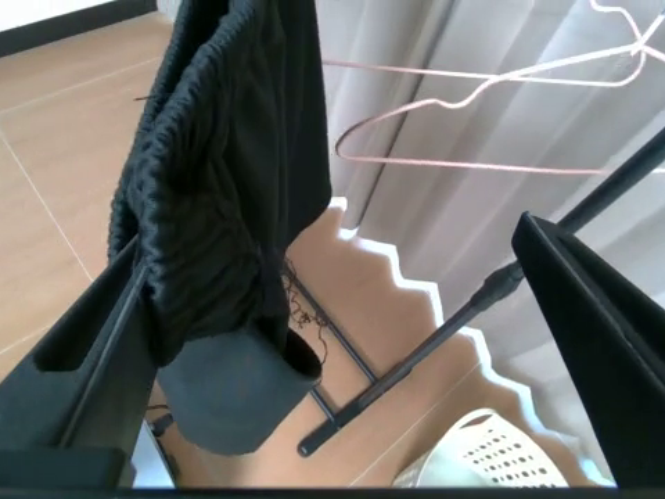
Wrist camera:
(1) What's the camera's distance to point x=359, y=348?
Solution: about 133.9 cm
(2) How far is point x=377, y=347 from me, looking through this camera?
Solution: about 135.1 cm
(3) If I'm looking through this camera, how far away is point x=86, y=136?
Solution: about 149.5 cm
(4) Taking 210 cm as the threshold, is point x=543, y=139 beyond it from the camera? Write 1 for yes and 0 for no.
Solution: 0
